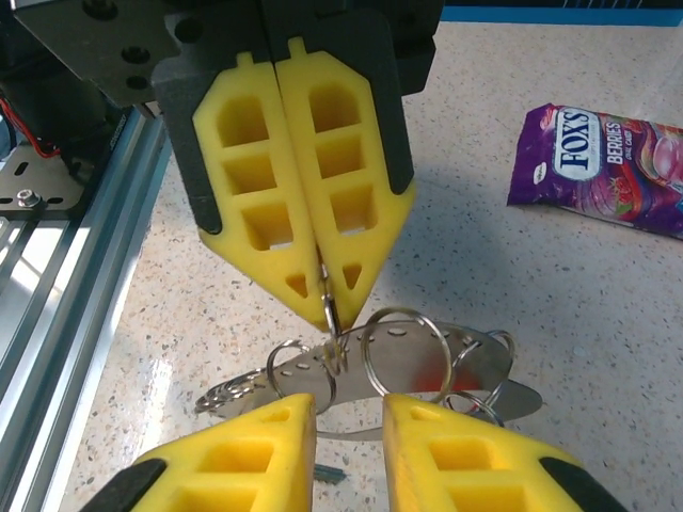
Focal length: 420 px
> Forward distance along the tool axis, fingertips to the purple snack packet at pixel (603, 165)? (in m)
0.249 m
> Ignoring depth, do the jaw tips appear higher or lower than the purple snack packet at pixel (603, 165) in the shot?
Lower
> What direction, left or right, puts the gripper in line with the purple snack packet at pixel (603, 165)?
Right
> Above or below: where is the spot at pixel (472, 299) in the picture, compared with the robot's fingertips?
Above
